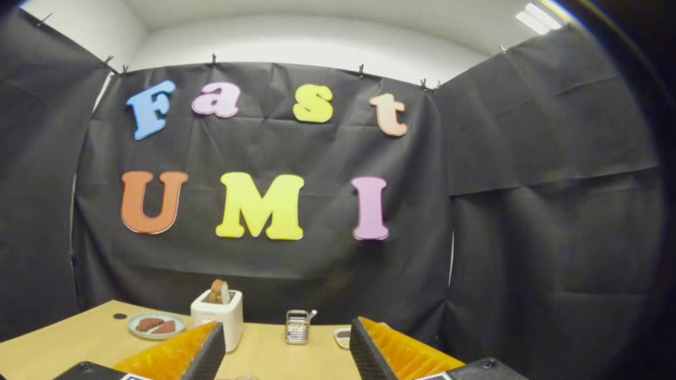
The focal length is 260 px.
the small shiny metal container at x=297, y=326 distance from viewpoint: 67.5 cm.
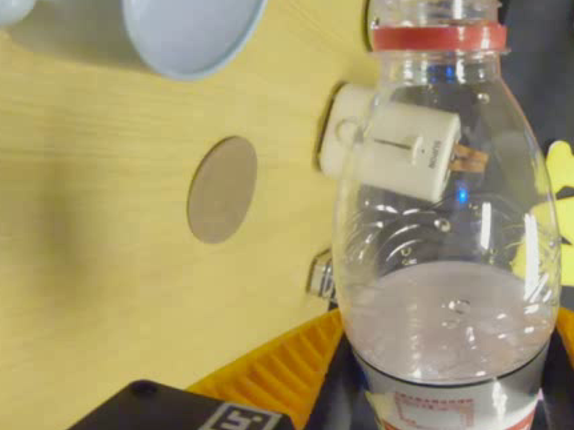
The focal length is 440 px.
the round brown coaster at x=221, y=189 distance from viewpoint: 44.2 cm.
